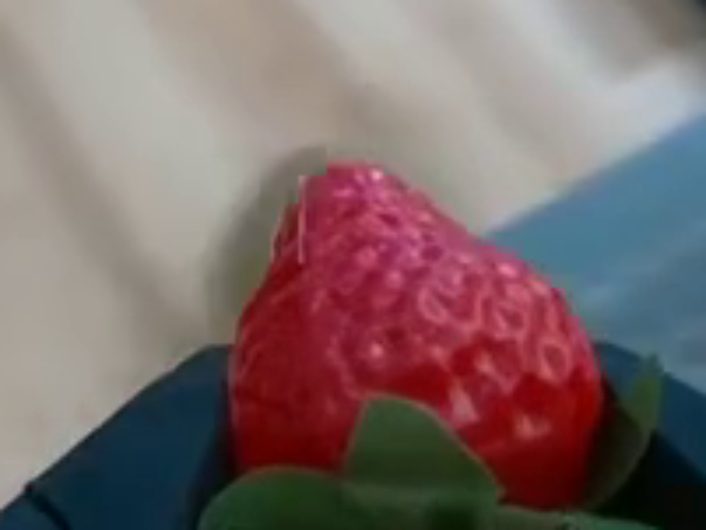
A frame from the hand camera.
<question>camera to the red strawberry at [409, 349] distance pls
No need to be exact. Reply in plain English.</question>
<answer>I'd estimate 9 cm.</answer>
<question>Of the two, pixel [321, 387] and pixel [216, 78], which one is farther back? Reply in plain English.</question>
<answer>Pixel [216, 78].</answer>
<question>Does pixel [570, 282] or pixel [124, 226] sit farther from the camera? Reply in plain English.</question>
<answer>That's pixel [124, 226].</answer>
